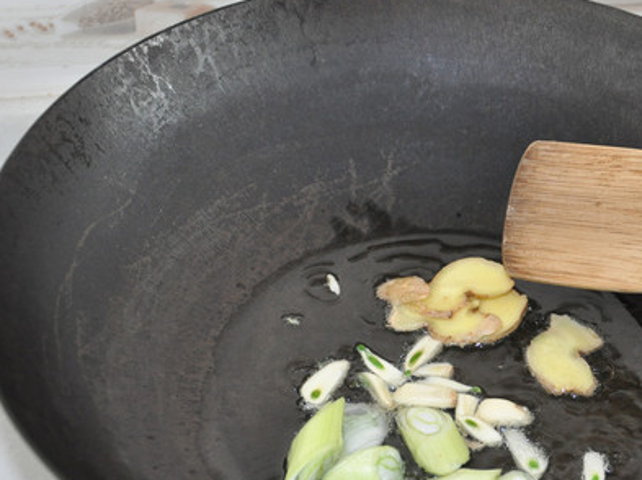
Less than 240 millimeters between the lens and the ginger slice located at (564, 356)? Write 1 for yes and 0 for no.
0

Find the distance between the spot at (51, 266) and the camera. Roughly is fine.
466 millimeters

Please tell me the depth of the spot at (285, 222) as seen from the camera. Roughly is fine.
546 millimeters

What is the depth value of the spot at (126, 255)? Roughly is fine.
497 millimeters

